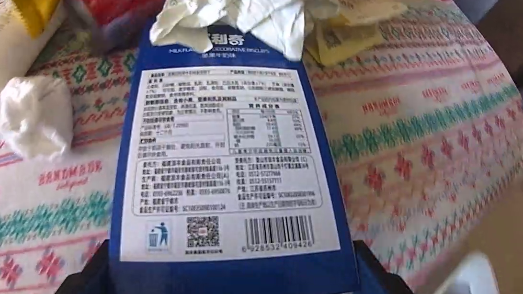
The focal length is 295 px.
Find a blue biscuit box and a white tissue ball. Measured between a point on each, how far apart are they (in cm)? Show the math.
Blue biscuit box: pixel (229, 170), depth ≈ 12.7 cm
White tissue ball: pixel (35, 115), depth ≈ 13.0 cm
Gap in the image plane ≈ 10.8 cm
Depth gap = 13.0 - 12.7 = 0.3 cm
Total distance = sqrt(gap in the image plane^2 + depth gap^2) = sqrt(10.8^2 + 0.3^2) = 10.8 cm
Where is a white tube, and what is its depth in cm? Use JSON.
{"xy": [1, 51], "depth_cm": 12.2}
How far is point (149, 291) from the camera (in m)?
0.099
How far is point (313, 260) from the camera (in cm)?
10.9
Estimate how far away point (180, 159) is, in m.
0.128
